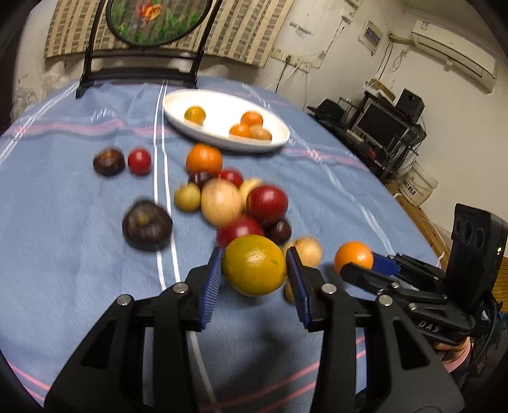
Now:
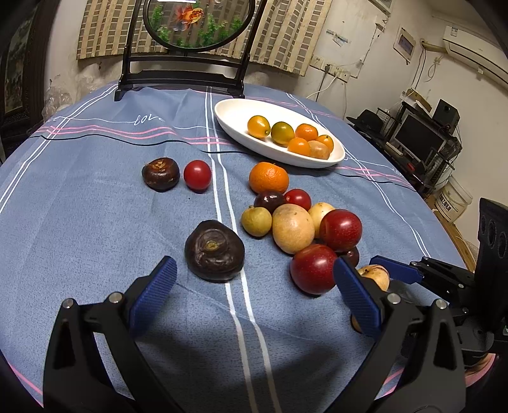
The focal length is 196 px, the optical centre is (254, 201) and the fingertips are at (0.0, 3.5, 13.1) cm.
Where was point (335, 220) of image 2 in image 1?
[258, 192]
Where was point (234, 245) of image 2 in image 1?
[161, 217]
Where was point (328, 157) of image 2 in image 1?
[270, 140]
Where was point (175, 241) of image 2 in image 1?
[116, 219]
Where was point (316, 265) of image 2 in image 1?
[235, 233]
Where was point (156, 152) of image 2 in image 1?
[107, 143]
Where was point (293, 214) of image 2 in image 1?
[218, 189]
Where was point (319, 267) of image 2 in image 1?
[238, 235]
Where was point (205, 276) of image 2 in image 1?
[138, 246]
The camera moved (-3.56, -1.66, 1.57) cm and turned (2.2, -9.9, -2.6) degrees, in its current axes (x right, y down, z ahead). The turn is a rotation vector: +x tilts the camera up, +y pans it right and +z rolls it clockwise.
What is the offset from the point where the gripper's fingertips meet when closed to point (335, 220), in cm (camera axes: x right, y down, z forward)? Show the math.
Match in image 1: (258, 192)
Lens distortion: too large to triangulate
Depth: about 15.0 cm
Right of the camera: about 6.7 cm
Down from the camera: about 1.6 cm
Offset = (right, down, depth) - fingertips = (6.7, 1.6, 15.0) - (0.0, 3.5, 13.1) = (6.7, -1.9, 1.9) cm
Between the fingers? no
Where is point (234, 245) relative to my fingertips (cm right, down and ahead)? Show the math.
Match in image 1: (161, 217)
Lens distortion: too large to triangulate
Depth: about 14.2 cm
Right of the camera = (x - centre x) * depth / focal length = (234 - 254) * 14.2 / 196 = -1.4 cm
Down from the camera = (y - centre y) * depth / focal length = (245 - 201) * 14.2 / 196 = 3.2 cm
Offset = (right, down, depth) - fingertips = (-1.4, 3.2, 14.2) - (0.0, 3.5, 13.1) = (-1.4, -0.3, 1.1) cm
Between the fingers? maybe
